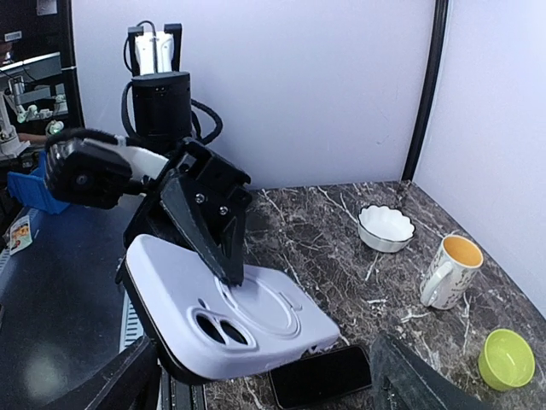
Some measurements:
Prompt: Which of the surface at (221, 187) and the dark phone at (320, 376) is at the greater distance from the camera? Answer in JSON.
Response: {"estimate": "dark phone at (320, 376)"}

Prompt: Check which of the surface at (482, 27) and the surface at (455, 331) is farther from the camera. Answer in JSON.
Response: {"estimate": "surface at (482, 27)"}

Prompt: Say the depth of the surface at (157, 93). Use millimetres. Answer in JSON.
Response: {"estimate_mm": 227}

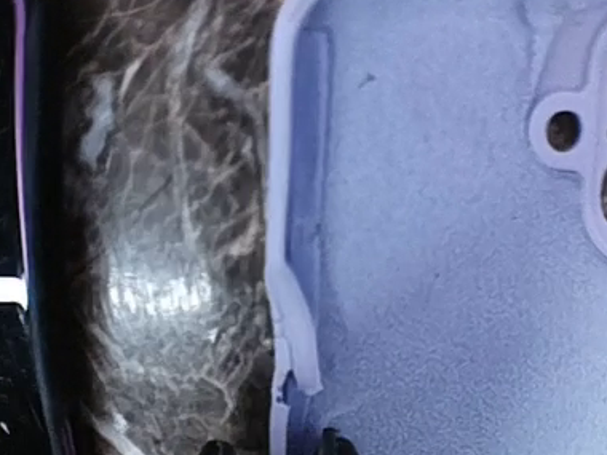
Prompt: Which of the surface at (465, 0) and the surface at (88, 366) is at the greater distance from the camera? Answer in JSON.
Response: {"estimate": "surface at (88, 366)"}

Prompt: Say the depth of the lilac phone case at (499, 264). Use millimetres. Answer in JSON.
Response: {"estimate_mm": 85}

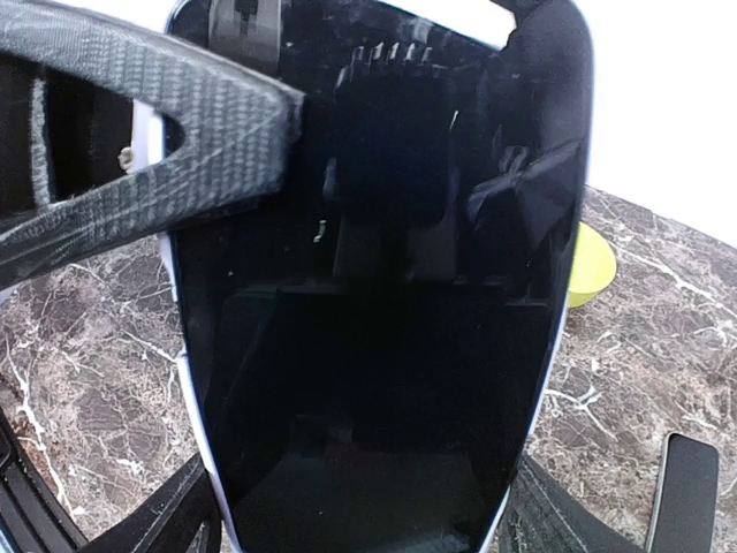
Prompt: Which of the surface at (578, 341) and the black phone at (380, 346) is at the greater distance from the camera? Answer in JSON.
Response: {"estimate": "surface at (578, 341)"}

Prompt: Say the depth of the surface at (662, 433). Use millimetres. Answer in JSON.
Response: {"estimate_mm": 270}

